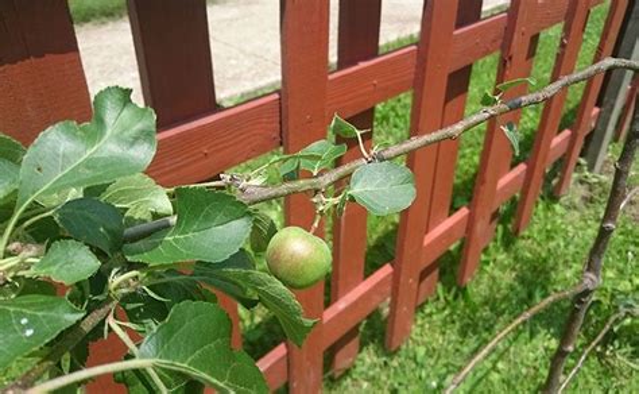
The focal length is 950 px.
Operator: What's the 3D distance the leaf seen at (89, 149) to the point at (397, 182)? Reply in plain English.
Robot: approx 0.19m
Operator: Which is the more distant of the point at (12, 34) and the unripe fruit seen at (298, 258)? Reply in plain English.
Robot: It's the point at (12, 34).
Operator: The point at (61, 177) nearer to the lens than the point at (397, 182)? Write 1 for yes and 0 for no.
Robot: 1
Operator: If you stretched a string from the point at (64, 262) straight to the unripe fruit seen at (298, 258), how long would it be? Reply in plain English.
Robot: 0.14m or so.
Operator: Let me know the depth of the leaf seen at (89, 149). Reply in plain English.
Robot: Depth: 0.49m.
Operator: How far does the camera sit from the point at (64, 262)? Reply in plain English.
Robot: 0.46m.
